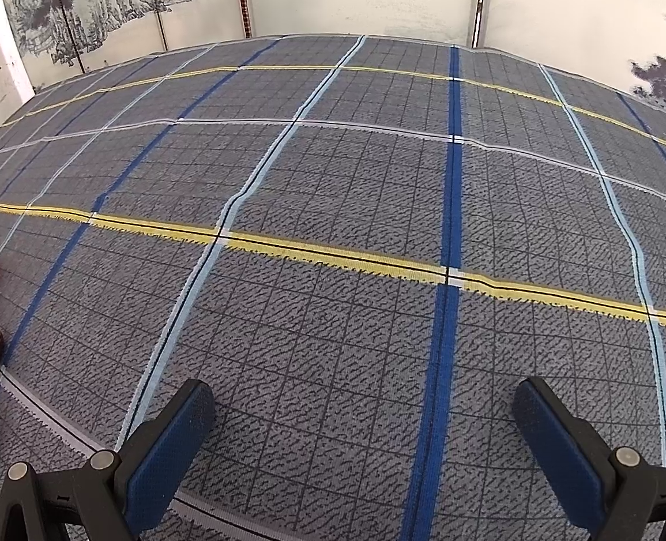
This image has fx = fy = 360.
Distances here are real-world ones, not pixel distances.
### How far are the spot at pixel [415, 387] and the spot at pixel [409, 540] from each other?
5.2 cm

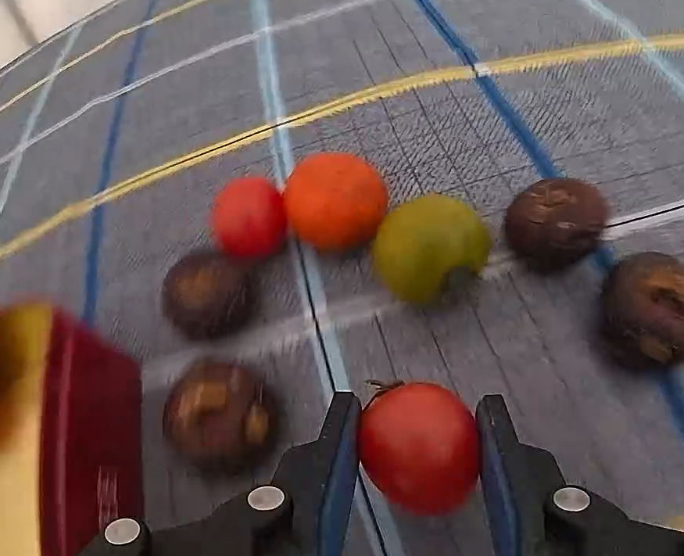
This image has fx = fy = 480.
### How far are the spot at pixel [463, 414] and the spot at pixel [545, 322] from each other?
5.7 cm

